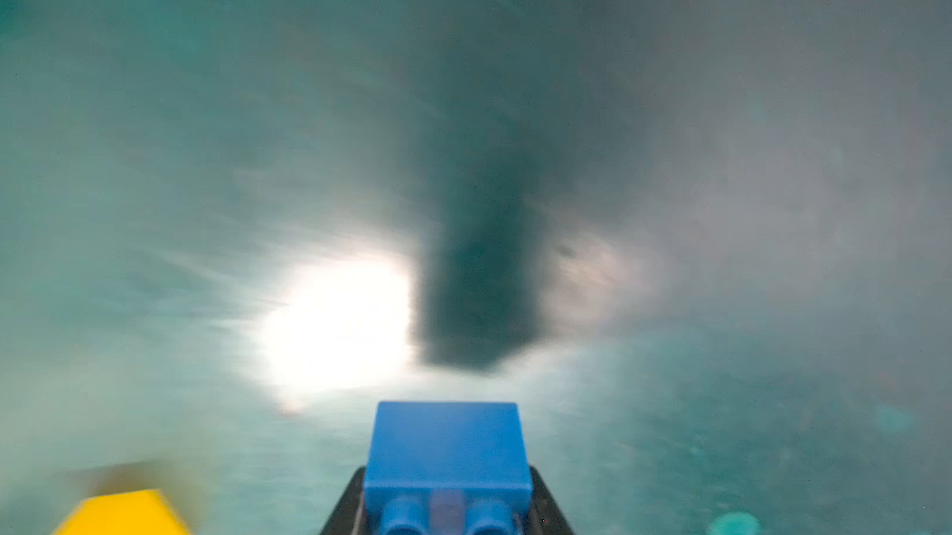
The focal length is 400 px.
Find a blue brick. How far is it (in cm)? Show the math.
Position in the image: (448, 463)
Edges: (365, 497), (530, 497)
Size in pixels = 530 − 365 = 165 px
Physical size ≈ 3.0 cm
Distance from the camera = focal length × physical size ÷ size in pixels = 400 × 3.0 ÷ 165 = 7.3 cm
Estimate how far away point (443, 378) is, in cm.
12.5
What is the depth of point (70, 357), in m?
0.135
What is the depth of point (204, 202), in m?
0.108
